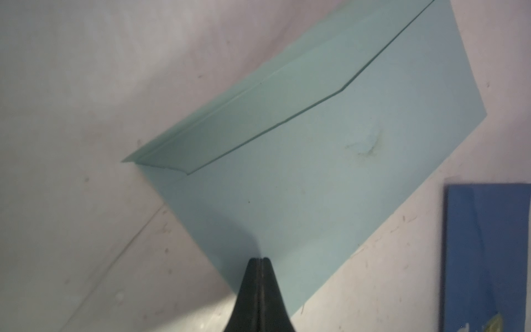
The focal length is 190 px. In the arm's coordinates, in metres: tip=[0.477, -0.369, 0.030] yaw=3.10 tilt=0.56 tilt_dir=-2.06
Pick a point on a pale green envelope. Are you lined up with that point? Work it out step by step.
Pale green envelope: pixel (316, 172)
Going straight down, the gripper lands at: (258, 264)
Offset right in the picture ≈ 0.033 m
Offset up in the picture ≈ 0.045 m
Picture right, in the arm's axes = (cos(yaw), sin(yaw)) = (cos(3.10), sin(3.10)) = (-0.999, 0.042)
Picture up, in the arm's axes = (-sin(yaw), cos(yaw)) = (-0.042, -0.999)
Move = offset right · picture right + offset up · picture up = 0.033 · (-0.999, 0.042) + 0.045 · (-0.042, -0.999) = (-0.035, -0.044) m
New position = tip + move = (0.477, -0.369) + (-0.035, -0.044) = (0.442, -0.413) m
Distance to move = √((-0.035)² + (-0.044)²) = 0.056 m
Lined up (within 0.02 m)? 0.056 ≥ 0.02, so no
